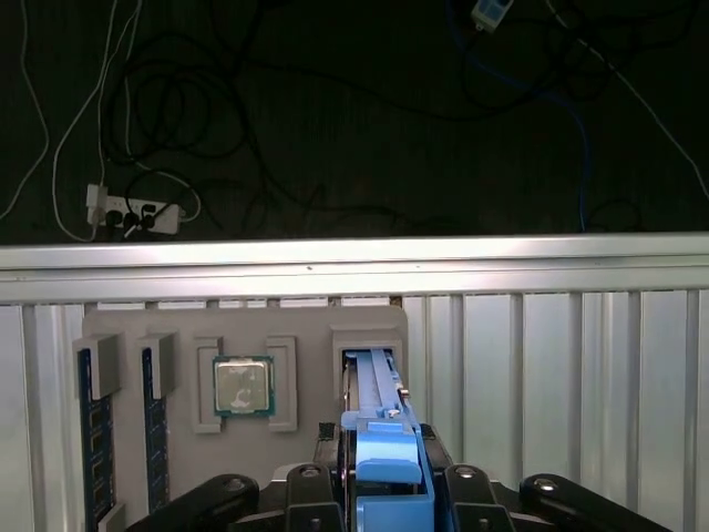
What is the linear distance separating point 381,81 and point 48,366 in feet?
3.308

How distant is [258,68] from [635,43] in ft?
3.134

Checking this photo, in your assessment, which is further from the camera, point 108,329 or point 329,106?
point 329,106

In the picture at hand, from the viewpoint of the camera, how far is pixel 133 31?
3.579 ft

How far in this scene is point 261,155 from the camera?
109.8 cm

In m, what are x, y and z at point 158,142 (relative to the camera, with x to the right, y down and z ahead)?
(-0.494, -0.327, 1.099)

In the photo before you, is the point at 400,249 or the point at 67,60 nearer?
the point at 400,249

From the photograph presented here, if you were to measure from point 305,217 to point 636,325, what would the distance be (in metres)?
0.887

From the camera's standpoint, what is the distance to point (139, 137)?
3.608 ft

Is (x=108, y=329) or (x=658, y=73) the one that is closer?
(x=108, y=329)

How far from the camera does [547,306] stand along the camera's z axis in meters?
0.291

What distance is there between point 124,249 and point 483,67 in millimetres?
1068

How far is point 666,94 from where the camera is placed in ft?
3.636

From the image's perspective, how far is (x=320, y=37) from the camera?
108.5 centimetres

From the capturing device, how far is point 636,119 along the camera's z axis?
43.69 inches

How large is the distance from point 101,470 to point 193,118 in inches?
39.54

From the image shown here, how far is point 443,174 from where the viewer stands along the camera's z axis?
1106mm

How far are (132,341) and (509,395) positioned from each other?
0.249 m

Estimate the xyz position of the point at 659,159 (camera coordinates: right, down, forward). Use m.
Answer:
(0.786, -0.291, 1.115)

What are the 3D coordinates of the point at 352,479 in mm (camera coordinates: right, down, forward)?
(0, 58, 122)

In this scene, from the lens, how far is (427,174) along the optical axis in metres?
1.105
